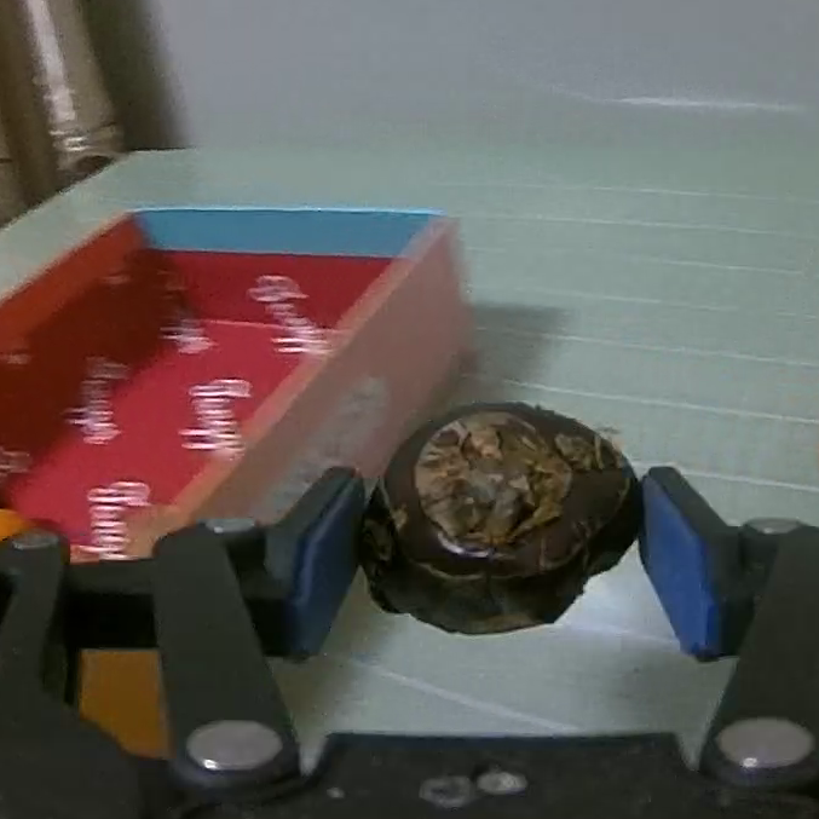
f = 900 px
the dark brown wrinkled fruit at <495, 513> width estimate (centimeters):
3.6
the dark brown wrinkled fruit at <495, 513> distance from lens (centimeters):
12.3
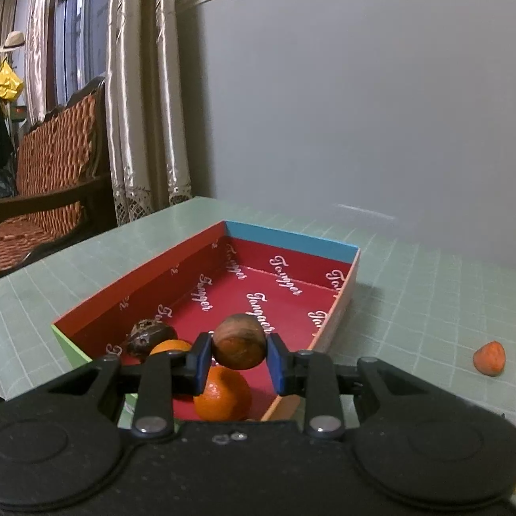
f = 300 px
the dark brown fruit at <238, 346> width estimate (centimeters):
2.3
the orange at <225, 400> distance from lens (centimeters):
15.5
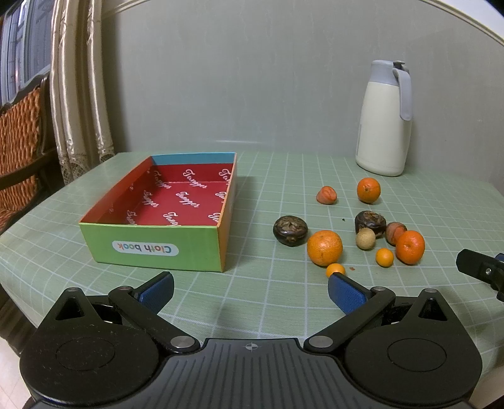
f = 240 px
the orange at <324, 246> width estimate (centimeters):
3.9
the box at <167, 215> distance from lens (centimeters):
33.7
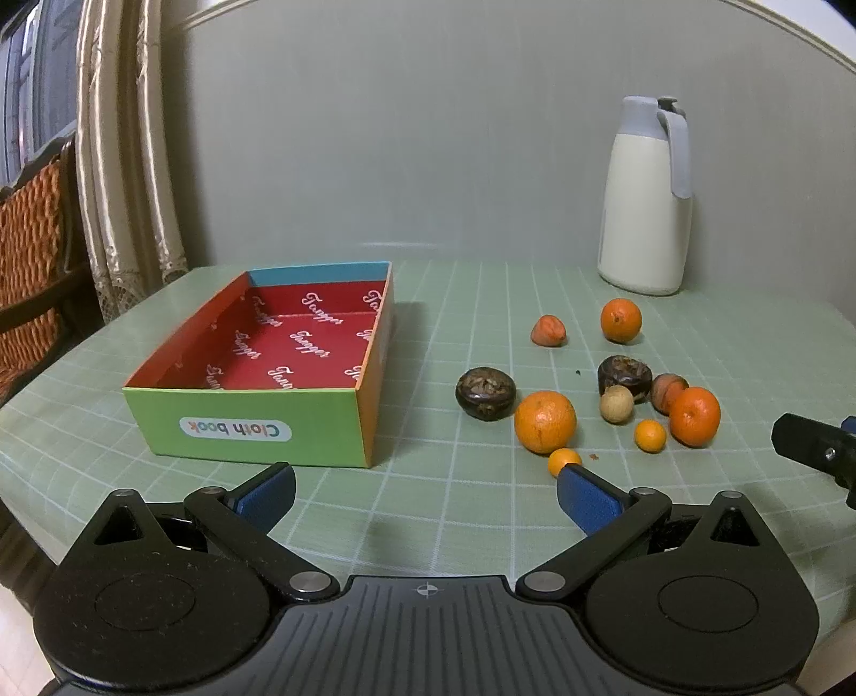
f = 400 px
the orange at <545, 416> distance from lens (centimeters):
22.9
